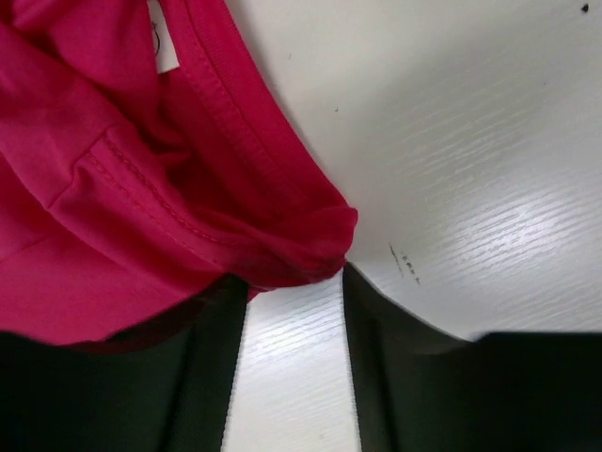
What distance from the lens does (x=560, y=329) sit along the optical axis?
156mm

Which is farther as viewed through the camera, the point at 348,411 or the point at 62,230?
the point at 348,411

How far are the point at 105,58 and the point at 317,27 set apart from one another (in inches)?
2.90

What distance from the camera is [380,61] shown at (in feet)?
0.428

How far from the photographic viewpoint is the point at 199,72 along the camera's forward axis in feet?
0.427

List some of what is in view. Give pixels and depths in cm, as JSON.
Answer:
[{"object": "white neck tag", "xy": [162, 38], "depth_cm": 12.9}, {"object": "t-shirt", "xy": [94, 188], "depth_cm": 13.5}]

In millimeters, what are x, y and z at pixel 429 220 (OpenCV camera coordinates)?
(48, -1, 147)

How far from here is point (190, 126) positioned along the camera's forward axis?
13.7cm

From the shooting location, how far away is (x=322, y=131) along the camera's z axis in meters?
0.140

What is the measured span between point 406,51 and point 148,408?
5.07 inches

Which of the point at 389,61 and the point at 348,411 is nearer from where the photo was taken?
the point at 389,61

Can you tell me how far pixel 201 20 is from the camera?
125 mm

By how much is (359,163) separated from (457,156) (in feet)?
0.120

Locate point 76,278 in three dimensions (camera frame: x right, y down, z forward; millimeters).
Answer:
(-97, 23, 152)

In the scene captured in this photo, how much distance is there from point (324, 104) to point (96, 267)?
11.2 cm

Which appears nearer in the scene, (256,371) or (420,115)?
(420,115)

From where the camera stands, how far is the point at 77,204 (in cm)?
13.7

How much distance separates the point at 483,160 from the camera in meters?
0.138
